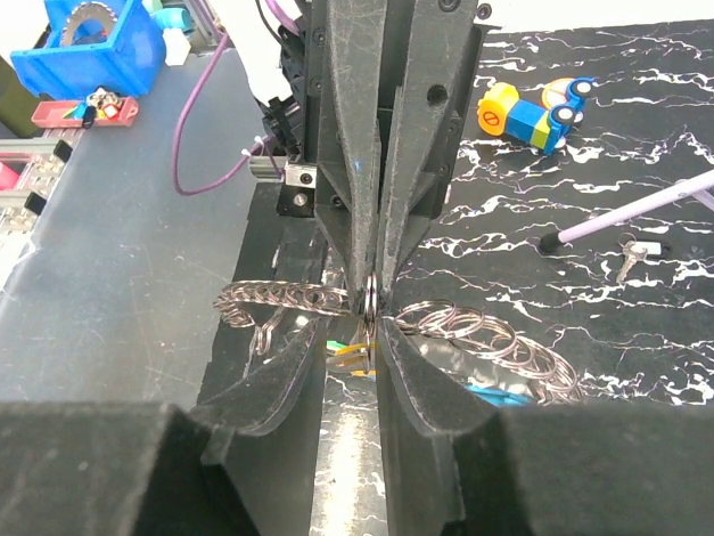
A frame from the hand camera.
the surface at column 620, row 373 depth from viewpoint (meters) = 0.458
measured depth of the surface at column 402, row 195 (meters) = 0.153
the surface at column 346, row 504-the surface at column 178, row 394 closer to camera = surface at column 346, row 504
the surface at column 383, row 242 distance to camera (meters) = 0.150
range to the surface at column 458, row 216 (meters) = 0.573
